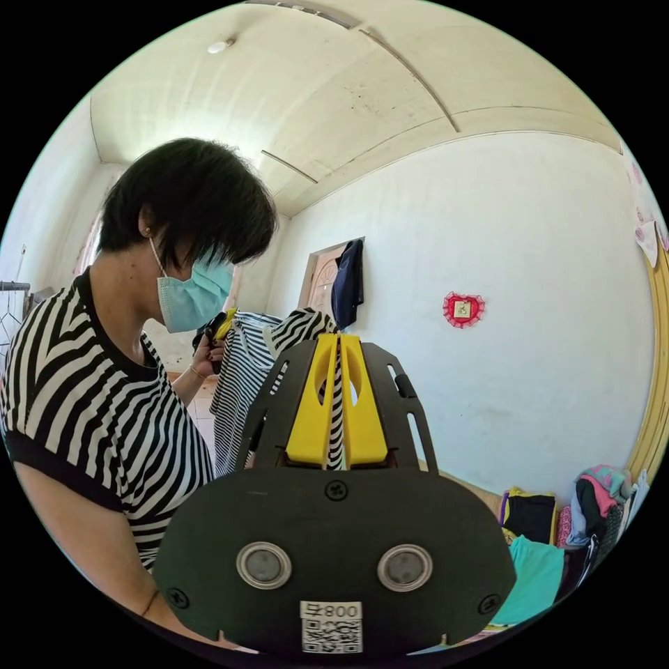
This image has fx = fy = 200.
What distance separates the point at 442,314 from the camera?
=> About 1.22 metres.
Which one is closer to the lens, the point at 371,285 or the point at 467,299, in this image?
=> The point at 467,299 is nearer.
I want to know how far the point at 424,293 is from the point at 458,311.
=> Around 0.30 metres.
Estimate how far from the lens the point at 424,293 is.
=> It's 1.34 metres away.
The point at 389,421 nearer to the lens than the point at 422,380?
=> Yes.
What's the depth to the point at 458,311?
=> Estimated at 1.14 metres.
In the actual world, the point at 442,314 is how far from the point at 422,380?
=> Straight line: 0.47 metres.
